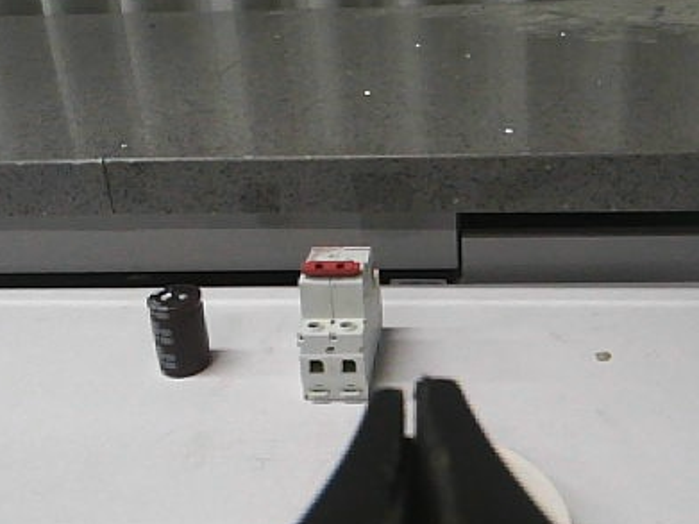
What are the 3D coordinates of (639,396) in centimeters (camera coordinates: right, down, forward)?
(15.4, 7.1, 46.5)

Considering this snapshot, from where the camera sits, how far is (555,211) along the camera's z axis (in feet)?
1.92

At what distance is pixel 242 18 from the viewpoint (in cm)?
105.0

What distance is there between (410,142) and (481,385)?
176 millimetres

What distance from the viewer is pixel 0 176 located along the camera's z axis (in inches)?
23.59

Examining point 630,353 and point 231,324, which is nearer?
point 630,353

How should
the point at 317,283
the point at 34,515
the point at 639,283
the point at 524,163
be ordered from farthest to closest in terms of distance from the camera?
1. the point at 639,283
2. the point at 524,163
3. the point at 317,283
4. the point at 34,515

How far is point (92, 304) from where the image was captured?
613 millimetres

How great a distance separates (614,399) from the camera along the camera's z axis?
46.4 centimetres

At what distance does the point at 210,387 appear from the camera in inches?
20.03

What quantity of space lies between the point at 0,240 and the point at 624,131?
1.446ft

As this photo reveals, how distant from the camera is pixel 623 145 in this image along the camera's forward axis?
1.771 feet

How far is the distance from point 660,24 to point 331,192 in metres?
0.49

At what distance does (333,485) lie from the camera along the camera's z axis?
8.9 cm

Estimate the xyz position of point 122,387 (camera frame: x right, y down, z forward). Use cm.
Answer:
(-12.8, 7.1, 51.7)

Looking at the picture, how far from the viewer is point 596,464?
1.377ft

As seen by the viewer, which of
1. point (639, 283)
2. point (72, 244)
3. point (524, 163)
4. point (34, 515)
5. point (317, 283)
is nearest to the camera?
point (34, 515)

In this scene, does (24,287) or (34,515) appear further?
(24,287)

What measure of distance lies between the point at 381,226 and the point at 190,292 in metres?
0.14

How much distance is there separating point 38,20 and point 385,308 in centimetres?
74.7

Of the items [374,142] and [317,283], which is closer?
[317,283]

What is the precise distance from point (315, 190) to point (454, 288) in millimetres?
115

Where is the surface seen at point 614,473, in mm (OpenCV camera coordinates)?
(124, 98, 412)
